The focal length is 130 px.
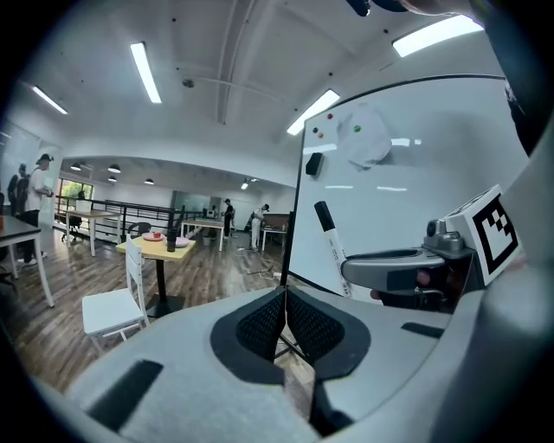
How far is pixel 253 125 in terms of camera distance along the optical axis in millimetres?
2712

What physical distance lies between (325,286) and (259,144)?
3.52 metres

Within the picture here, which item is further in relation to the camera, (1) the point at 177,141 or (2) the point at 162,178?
(2) the point at 162,178

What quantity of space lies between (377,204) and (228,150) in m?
3.32

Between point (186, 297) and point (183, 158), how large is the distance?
9.130 feet

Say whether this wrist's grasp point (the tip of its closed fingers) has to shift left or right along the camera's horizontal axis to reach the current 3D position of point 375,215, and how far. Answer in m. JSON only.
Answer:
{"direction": "right", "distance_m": 0.307}

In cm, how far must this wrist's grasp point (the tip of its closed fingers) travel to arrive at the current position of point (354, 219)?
42.3

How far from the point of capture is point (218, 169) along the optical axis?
2774 millimetres

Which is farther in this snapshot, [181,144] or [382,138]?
[181,144]

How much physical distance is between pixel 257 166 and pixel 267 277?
260.4 centimetres

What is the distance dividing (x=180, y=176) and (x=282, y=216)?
3.87m

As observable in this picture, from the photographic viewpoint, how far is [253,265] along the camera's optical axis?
9.136 ft

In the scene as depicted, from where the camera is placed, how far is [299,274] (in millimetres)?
610

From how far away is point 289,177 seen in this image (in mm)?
3568

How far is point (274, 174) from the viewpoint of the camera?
337.8 cm

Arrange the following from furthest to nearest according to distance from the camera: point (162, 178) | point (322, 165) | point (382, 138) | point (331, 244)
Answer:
1. point (162, 178)
2. point (322, 165)
3. point (382, 138)
4. point (331, 244)

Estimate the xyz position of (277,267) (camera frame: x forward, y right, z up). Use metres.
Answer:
(2.845, -0.084, -1.056)

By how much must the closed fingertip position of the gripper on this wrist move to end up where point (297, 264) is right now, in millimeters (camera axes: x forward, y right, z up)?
(519, 72, -163)

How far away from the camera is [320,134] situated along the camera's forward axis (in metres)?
0.57

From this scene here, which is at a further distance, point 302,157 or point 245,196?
point 245,196

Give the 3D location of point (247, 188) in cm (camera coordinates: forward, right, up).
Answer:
(508.0, -136.6, 132.1)

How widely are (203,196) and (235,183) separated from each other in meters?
1.31

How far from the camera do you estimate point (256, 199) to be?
204.24 inches

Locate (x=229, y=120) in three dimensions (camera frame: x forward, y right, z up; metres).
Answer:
(2.539, -1.216, 2.383)

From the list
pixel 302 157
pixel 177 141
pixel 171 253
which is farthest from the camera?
pixel 177 141

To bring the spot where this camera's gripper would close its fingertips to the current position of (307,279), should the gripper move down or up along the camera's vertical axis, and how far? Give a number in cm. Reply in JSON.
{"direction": "down", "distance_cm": 22.2}

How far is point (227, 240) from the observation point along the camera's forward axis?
4543mm
